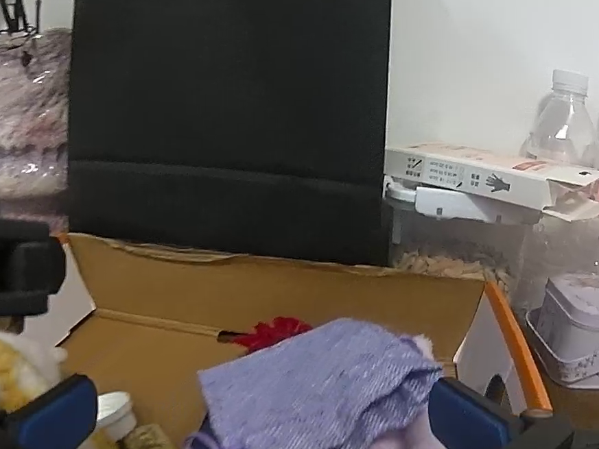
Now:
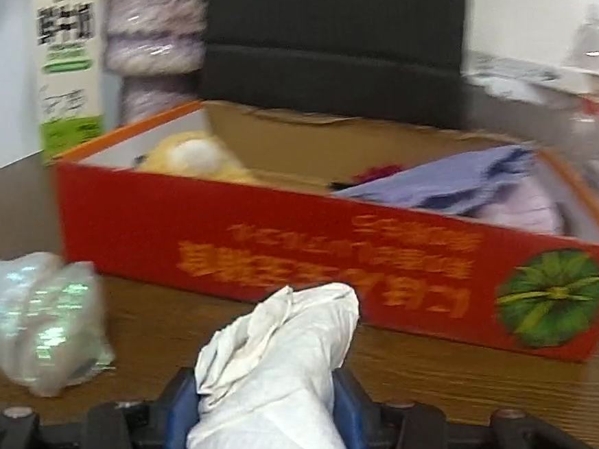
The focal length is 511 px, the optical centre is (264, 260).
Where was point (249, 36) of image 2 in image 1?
[117, 150]
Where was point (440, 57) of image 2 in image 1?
[349, 168]
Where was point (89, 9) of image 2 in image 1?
out of view
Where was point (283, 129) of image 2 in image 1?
[158, 267]
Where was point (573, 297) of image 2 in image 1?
out of view
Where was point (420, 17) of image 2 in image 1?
[322, 116]
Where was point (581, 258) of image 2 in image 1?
out of view
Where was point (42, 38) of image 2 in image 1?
out of view
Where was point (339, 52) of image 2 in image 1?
[222, 167]
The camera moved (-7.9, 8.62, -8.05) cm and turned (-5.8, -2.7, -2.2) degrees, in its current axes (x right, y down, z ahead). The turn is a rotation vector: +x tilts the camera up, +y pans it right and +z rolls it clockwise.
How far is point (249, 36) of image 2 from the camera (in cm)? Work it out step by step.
Same point in image 1: (117, 150)
Lens distortion: too large to triangulate
Estimated depth: about 45.9 cm
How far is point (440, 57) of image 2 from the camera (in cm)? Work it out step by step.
Same point in image 1: (349, 168)
Lens distortion: too large to triangulate
Estimated depth: about 40.7 cm
